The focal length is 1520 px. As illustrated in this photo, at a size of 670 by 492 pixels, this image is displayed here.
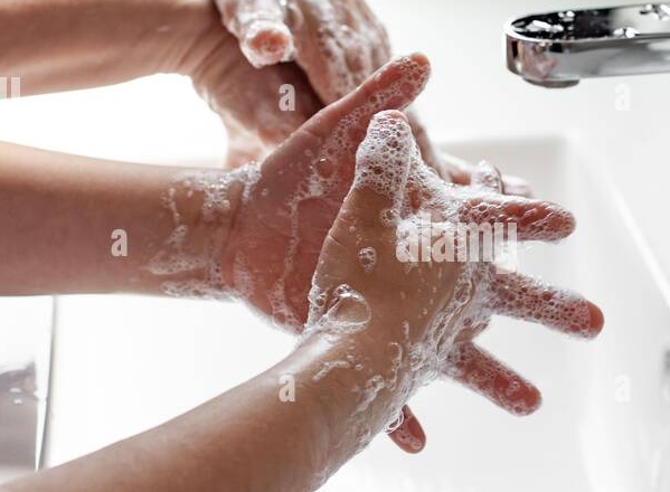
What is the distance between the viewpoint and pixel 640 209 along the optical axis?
100 cm

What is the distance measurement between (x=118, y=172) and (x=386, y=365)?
29cm

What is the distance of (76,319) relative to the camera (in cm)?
98

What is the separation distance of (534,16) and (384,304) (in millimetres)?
198

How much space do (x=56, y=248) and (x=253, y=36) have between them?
16 cm

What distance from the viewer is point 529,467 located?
94 cm

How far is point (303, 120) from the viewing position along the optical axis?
3.07 feet

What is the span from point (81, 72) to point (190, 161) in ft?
0.40

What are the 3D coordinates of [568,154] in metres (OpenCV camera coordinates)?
(0.17, -0.07, 1.10)

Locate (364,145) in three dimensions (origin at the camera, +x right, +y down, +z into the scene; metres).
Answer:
(0.01, -0.04, 0.69)

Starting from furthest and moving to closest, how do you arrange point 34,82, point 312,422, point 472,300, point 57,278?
point 34,82
point 57,278
point 472,300
point 312,422

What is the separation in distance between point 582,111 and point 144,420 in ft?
1.34

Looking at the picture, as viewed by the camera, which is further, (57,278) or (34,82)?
(34,82)

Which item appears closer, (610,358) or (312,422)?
(312,422)

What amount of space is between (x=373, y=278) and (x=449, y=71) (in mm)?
582

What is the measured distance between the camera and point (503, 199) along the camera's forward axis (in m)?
0.69

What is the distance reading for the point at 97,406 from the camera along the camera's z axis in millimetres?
937

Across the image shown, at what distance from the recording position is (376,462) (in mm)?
949

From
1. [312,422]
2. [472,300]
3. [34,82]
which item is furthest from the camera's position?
[34,82]

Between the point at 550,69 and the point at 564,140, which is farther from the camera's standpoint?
the point at 564,140

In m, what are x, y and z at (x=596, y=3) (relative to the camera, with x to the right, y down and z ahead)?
(0.22, -0.20, 1.28)

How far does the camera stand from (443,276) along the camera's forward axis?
667 mm

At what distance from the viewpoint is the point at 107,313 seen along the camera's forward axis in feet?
3.28
